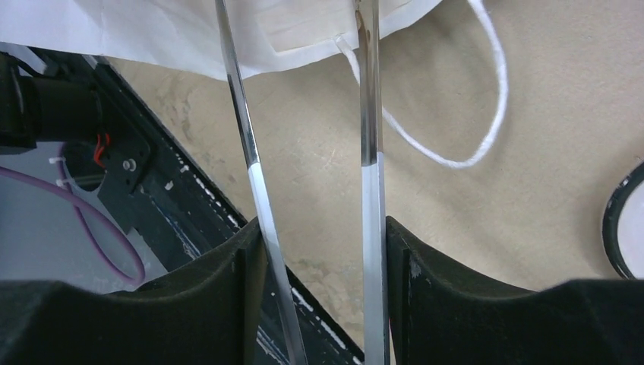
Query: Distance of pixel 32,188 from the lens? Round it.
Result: 0.45 meters
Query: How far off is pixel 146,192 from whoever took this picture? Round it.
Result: 0.35 meters
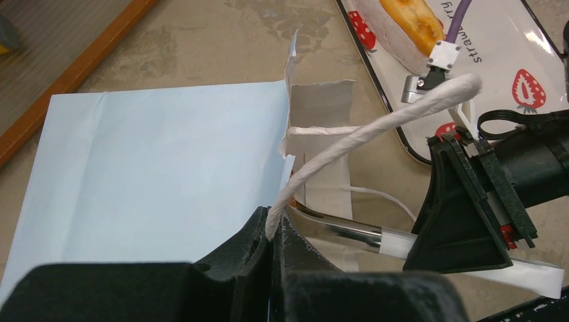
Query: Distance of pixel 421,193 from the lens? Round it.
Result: 0.36 meters
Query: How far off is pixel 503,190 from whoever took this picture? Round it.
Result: 0.20 meters
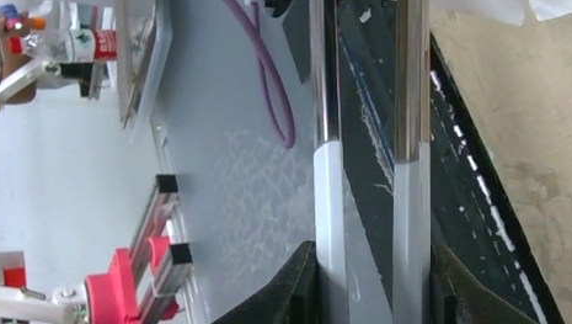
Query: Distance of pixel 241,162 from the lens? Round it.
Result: 0.57 meters
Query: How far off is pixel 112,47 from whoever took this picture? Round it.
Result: 1.14 meters
